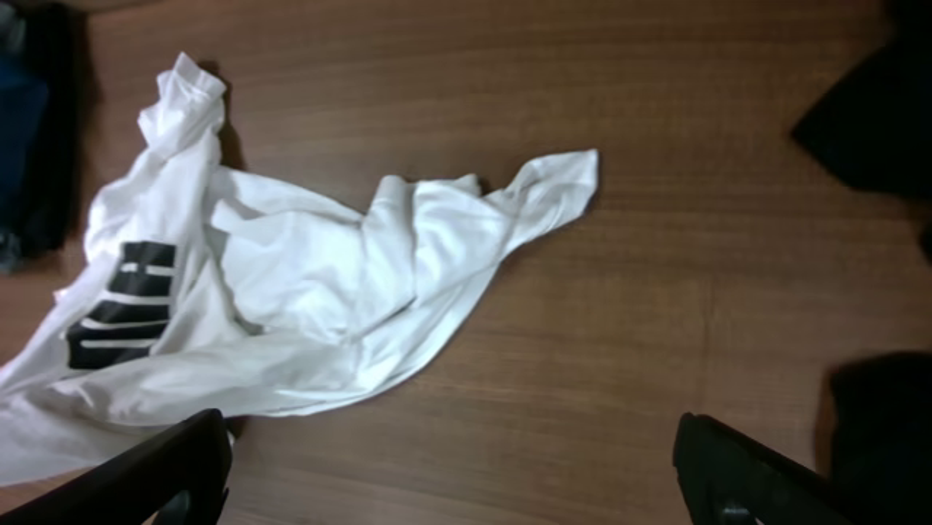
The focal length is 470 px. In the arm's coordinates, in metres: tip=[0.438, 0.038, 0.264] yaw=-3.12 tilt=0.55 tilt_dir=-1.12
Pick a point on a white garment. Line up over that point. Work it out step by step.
White garment: pixel (354, 286)
Going straight down, the gripper lands at: (553, 332)
Gap right in the picture ≈ -0.158 m
Gap up in the picture ≈ 0.034 m
Picture right, in the arm's axes = (cos(yaw), sin(yaw)) = (cos(-3.12), sin(-3.12)) = (-1.000, -0.022)
Picture up, in the arm's axes = (-sin(yaw), cos(yaw)) = (0.022, -1.000)
Move = gap right · picture right + gap up · picture up = -0.158 · (-1.000, -0.022) + 0.034 · (0.022, -1.000) = (0.159, -0.031) m
Target = tip + move = (0.438, 0.038) + (0.159, -0.031) = (0.597, 0.007) m
Length of the move = √(0.159² + (-0.031)²) = 0.162 m
Lined up before moving (within 0.02 m)? 0.162 ≥ 0.02, so no
